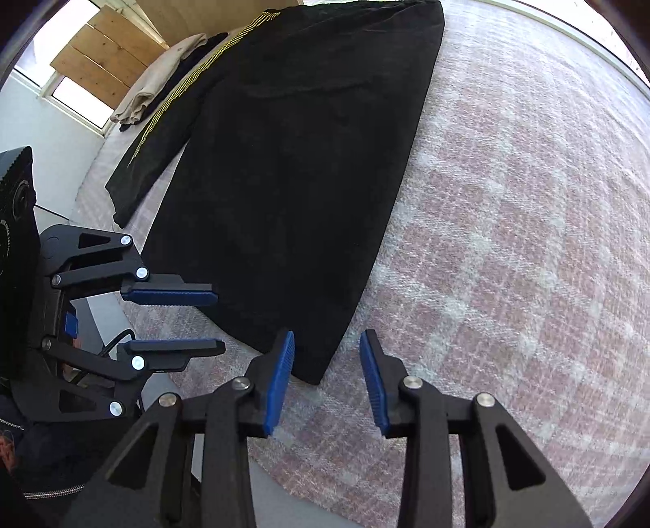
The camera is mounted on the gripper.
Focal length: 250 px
Query: From where the camera stands, is the checked pink-and-white tablecloth at pixel <508, 203> or the spot at <187, 262> closer?
Result: The checked pink-and-white tablecloth at pixel <508, 203>.
Query: From this vantage point, how far off is the spot at <202, 140>?
Result: Approx. 200 mm.
Query: I need to know which is nearer the camera, the spot at <311, 456> or the spot at <151, 236>.
Result: The spot at <311, 456>.
Query: Is the distance from the camera to the spot at <150, 361> smaller than the distance from the camera to the spot at <348, 380>?
Result: Yes.
Query: How far back from the lens is the spot at <297, 267>?
Result: Approx. 139 mm.
